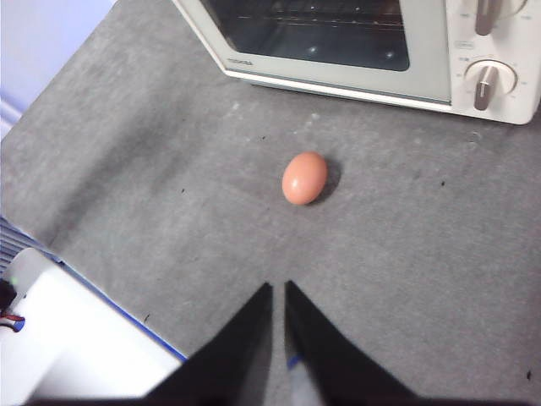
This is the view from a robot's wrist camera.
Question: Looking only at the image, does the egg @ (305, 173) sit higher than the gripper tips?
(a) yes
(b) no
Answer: a

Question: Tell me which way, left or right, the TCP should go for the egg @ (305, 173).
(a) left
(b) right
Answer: b

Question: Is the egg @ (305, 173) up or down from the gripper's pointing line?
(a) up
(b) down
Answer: b

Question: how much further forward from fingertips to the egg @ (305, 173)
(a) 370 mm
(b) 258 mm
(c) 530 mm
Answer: b

